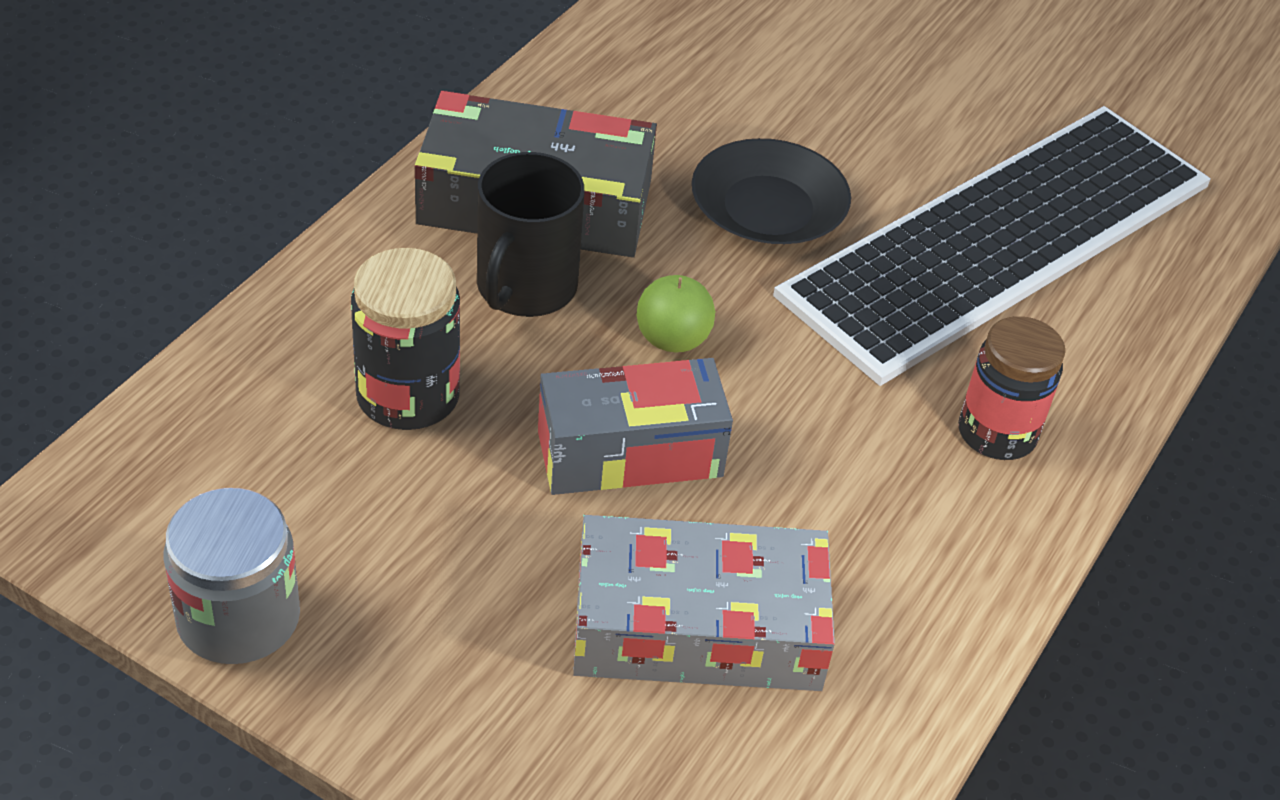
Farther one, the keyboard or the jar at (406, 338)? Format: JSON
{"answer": "keyboard"}
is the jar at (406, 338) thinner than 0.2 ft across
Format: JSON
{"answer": false}
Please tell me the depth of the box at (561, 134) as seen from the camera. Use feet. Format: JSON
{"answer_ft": 5}
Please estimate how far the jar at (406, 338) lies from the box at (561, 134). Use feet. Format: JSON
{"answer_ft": 1}
